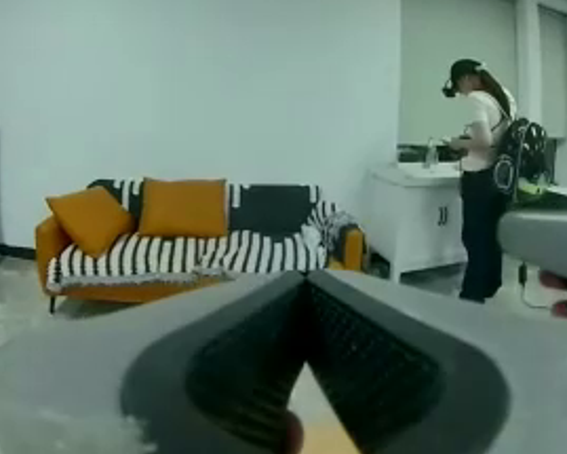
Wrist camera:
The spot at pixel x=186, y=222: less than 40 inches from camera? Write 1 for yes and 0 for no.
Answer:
0
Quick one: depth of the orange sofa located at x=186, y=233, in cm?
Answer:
Roughly 185.6 centimeters.
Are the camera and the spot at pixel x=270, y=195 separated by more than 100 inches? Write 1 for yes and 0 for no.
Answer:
0
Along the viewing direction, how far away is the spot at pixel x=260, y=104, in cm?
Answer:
Roughly 195.2 centimeters.
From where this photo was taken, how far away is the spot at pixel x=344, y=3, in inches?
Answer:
Roughly 70.4 inches.
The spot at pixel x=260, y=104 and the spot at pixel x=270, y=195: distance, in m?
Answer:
Roughly 0.603 meters.
